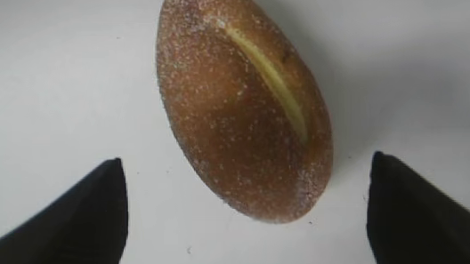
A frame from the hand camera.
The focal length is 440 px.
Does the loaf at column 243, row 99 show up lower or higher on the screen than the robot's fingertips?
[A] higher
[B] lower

[A] higher

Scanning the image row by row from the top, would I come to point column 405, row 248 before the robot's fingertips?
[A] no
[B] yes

[A] no

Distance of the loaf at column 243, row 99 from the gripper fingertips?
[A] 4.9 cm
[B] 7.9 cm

[A] 4.9 cm

